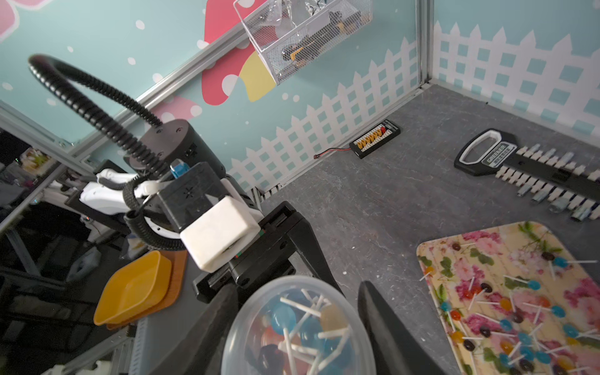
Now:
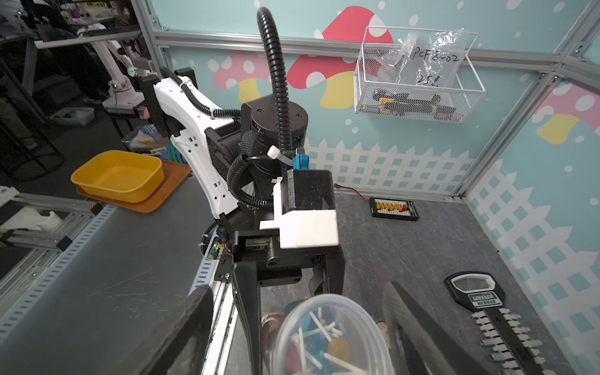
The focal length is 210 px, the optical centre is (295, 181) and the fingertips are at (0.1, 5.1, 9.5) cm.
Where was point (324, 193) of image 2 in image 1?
[206, 189]
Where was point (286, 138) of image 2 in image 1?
[156, 165]
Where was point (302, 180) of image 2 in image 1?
[174, 194]
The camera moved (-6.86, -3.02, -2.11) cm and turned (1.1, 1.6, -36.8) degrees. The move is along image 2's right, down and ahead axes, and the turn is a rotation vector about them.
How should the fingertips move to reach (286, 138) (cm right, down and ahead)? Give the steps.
Same point in image 1: (156, 165)
Lens distortion: small
Without the rotation = (156, 165) rotated by (-1.1, -1.6, 36.8) degrees = (185, 86)
Shift in x = 185 - 286 = -101 px
Pixels from centre = 185 - 295 = -110 px
Depth = (focal length * move right - pixels from centre * move ahead) / shift = (210 * (-6.86) - (-110) * (-2.11)) / (-101) = (-1440.6 - 232.1) / (-101) = -1672.7 / (-101) = 16.6 cm
Right of the camera ≈ -0.7 cm
Down from the camera ≈ -3.1 cm
Offset = (right, down, depth) - fingertips = (-0.7, -3.1, 16.6) - (0.1, 5.1, 9.5) = (-0.8, -8.2, 7.1) cm
Would the fingertips close on that exact spot? no
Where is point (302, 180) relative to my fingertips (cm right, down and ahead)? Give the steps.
Same point in image 1: (174, 194)
Lens distortion: small
Without the rotation = (174, 194) rotated by (-1.1, -1.6, 36.8) degrees = (182, 120)
Shift in x = 182 - 302 = -120 px
Pixels from centre = 182 - 295 = -113 px
Depth = (focal length * move right - pixels from centre * move ahead) / shift = (210 * (-6.86) - (-113) * (-2.11)) / (-120) = (-1440.6 - 238.43) / (-120) = -1679.03 / (-120) = 14.0 cm
Right of the camera = (x - centre x) * depth / focal length = (302 - 295) * 14.0 / 210 = 0.5 cm
Down from the camera = (y - centre y) * depth / focal length = (180 - 181) * 14.0 / 210 = -0.1 cm
Offset = (right, down, depth) - fingertips = (0.5, -0.1, 14.0) - (0.1, 5.1, 9.5) = (0.4, -5.2, 4.5) cm
Would the fingertips close on that exact spot? no
